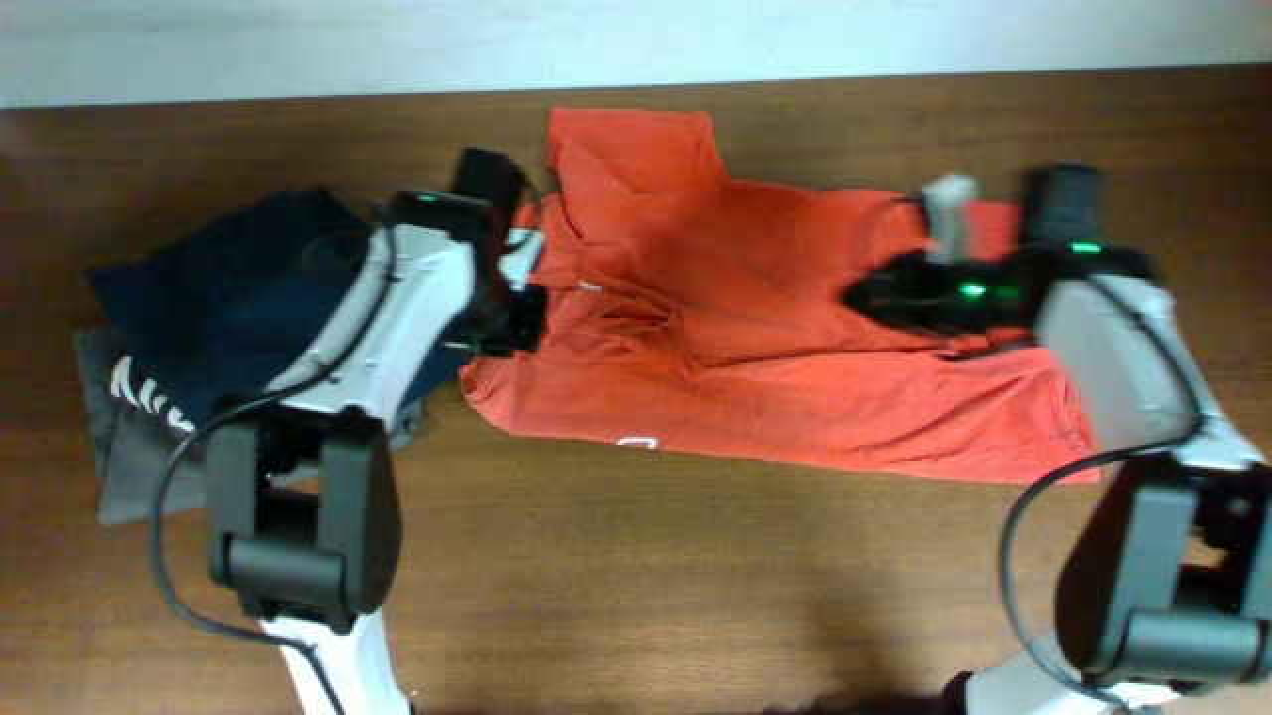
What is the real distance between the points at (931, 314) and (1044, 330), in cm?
14.1
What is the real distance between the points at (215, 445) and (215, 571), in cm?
7.8
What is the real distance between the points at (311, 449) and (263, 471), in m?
0.04
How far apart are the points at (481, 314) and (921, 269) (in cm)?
36.5
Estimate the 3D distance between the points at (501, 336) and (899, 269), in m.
0.35
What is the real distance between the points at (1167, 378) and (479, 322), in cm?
50.3
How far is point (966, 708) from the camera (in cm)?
68.7
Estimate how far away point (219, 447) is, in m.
0.49
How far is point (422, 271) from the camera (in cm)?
59.3
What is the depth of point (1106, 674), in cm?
48.6
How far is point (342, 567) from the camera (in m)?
0.50
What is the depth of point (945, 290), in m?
0.75
